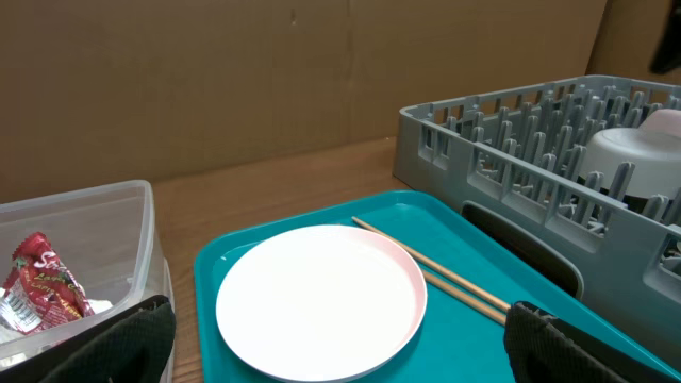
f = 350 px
The axial distance from the jaws to the red wrapper is 113 mm.
From the fingertips, the distance to the plate seen at x=320, y=307 comes to 228 mm.
To line the gripper up with the red wrapper, it needs to move 212 mm to the left.
